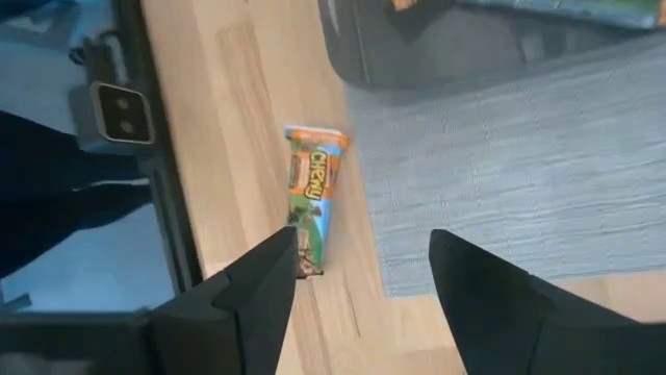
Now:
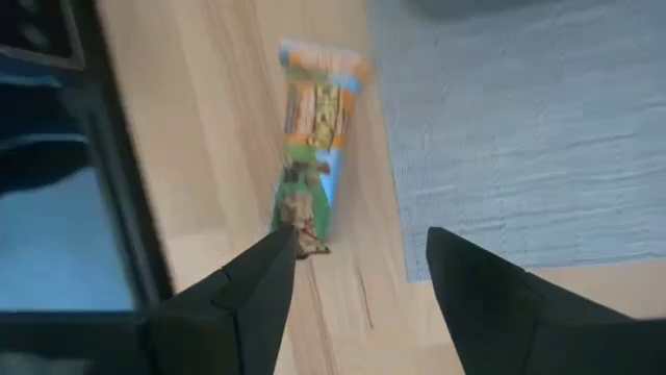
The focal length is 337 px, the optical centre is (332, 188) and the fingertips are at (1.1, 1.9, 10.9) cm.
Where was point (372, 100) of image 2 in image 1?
[352, 162]
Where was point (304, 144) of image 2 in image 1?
[302, 195]
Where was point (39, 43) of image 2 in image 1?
[129, 131]
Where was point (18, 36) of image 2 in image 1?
[118, 129]
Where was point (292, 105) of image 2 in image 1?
[294, 168]
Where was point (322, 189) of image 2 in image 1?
[315, 226]
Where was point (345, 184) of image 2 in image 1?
[334, 224]
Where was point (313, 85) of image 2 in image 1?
[308, 153]
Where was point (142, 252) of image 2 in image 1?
[187, 274]
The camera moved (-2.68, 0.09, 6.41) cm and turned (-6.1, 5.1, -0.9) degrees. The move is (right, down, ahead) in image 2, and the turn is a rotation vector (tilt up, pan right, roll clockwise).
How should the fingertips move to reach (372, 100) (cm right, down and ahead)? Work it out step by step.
Match in image 1: (352, 162)
Lens distortion: small
Corrected for the turn = (352, 162) rotated by (6.1, -5.1, 0.9) degrees = (323, 126)
Shift in x = 323 - 372 = -49 px
Pixels from centre = 323 - 332 = -9 px
Depth = (focal length * move right - pixels from centre * move ahead) / shift = (337 * (-2.68) - (-9) * 6.41) / (-49) = (-903.16 - (-57.69)) / (-49) = -845.47 / (-49) = 17.3 cm
Right of the camera = (x - centre x) * depth / focal length = (372 - 332) * 17.3 / 337 = 2.1 cm
Down from the camera = (y - centre y) * depth / focal length = (100 - 188) * 17.3 / 337 = -4.5 cm
Offset = (right, down, depth) - fingertips = (2.1, -4.5, 17.3) - (1.1, 1.9, 10.9) = (1.0, -6.4, 6.4) cm
Between the fingers? no
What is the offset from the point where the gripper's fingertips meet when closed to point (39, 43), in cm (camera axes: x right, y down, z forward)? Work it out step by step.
Match in image 1: (129, 131)
Lens distortion: small
Corrected for the turn = (129, 131) rotated by (6.1, -5.1, 0.9) degrees = (81, 85)
Shift in x = 81 - 39 = 42 px
Pixels from centre = 81 - 332 = -251 px
Depth = (focal length * move right - pixels from centre * move ahead) / shift = (337 * (-2.68) - (-251) * 6.41) / 42 = (-903.16 - (-1608.91)) / 42 = 705.75 / 42 = 16.8 cm
Right of the camera ≈ -14.8 cm
Down from the camera ≈ -7.3 cm
Offset = (right, down, depth) - fingertips = (-14.8, -7.3, 16.8) - (1.1, 1.9, 10.9) = (-15.9, -9.2, 5.9) cm
Between the fingers? no
